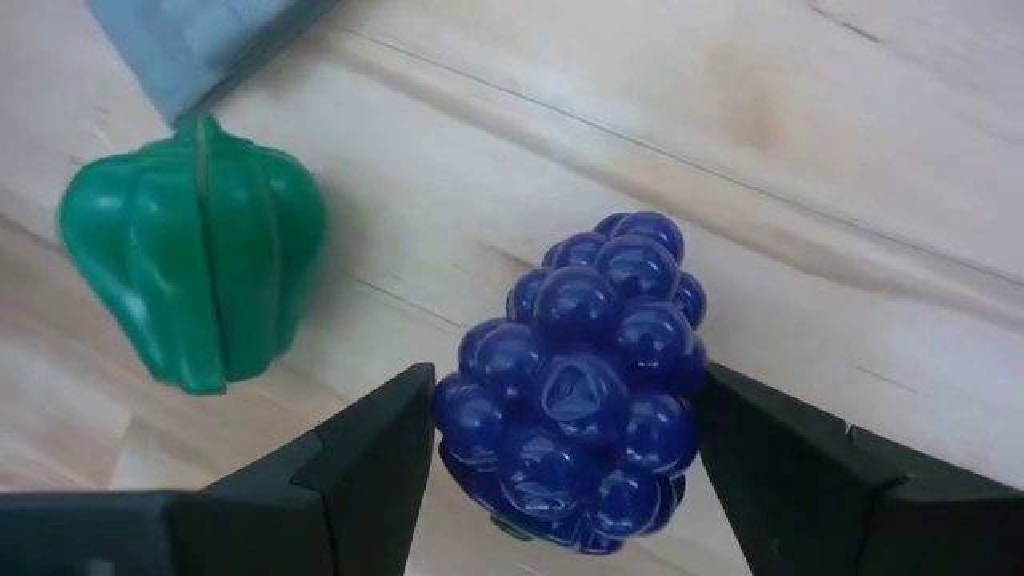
Q1. The green pepper — how wide is it in reality?
A. 7.0cm
B. 3.1cm
C. 4.6cm
A1. C

